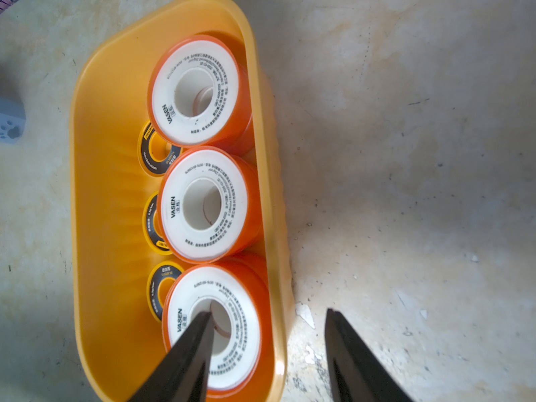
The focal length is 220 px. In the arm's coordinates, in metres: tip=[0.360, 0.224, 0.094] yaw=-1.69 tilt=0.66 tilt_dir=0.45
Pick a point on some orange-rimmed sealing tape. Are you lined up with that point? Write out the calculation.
Orange-rimmed sealing tape: at (199, 104)
Spot straight below the gripper: (275, 308)
Offset right in the image ≈ -0.065 m
Offset up in the image ≈ 0.119 m
Image right, in the arm's axes = (cos(yaw), sin(yaw)) = (cos(-1.69), sin(-1.69)) = (-0.119, -0.993)
Image up, in the arm's axes = (-sin(yaw), cos(yaw)) = (0.993, -0.119)
Move = offset right × image right + offset up × image up = -0.065 × (-0.119, -0.993) + 0.119 × (0.993, -0.119) = (0.126, 0.050) m
Goal = tip + move = (0.360, 0.224) + (0.126, 0.050) = (0.486, 0.274) m
Length of the move = √(0.126² + 0.050²) = 0.136 m
Lined up (within 0.02 m)? 0.136 ≥ 0.02, so no
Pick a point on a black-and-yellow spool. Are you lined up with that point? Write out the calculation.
Black-and-yellow spool: at (154, 239)
Spot straight below the gripper: (275, 308)
Offset right in the image ≈ -0.124 m
Offset up in the image ≈ 0.023 m
Image right, in the arm's axes = (cos(yaw), sin(yaw)) = (cos(-1.69), sin(-1.69)) = (-0.119, -0.993)
Image up, in the arm's axes = (-sin(yaw), cos(yaw)) = (0.993, -0.119)
Move = offset right × image right + offset up × image up = -0.124 × (-0.119, -0.993) + 0.023 × (0.993, -0.119) = (0.038, 0.120) m
Goal = tip + move = (0.360, 0.224) + (0.038, 0.120) = (0.398, 0.344) m
Length of the move = √(0.038² + 0.120²) = 0.126 m
Lined up (within 0.02 m)? 0.126 ≥ 0.02, so no
